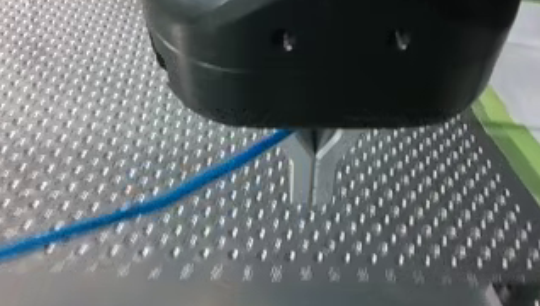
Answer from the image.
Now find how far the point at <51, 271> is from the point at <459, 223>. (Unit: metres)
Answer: Somewhere around 0.301 m.
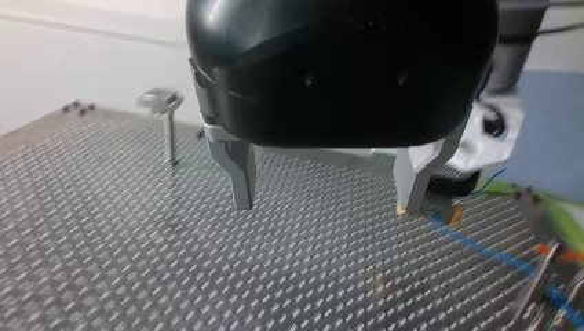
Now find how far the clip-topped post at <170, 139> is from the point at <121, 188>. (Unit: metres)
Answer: Somewhere around 0.101 m.
